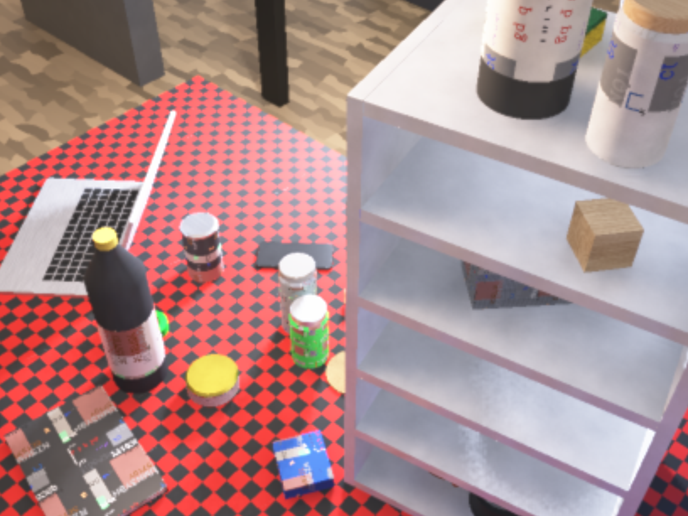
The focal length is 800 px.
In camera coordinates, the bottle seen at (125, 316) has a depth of 1.20 m.
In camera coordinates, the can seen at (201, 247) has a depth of 1.43 m.
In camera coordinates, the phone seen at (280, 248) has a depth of 1.56 m.
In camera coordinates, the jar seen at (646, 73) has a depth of 0.59 m.
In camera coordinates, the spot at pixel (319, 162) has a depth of 1.76 m.
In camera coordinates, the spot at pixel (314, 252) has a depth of 1.55 m.
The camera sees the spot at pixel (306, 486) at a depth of 1.19 m.
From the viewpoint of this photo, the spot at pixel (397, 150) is 0.86 m away.
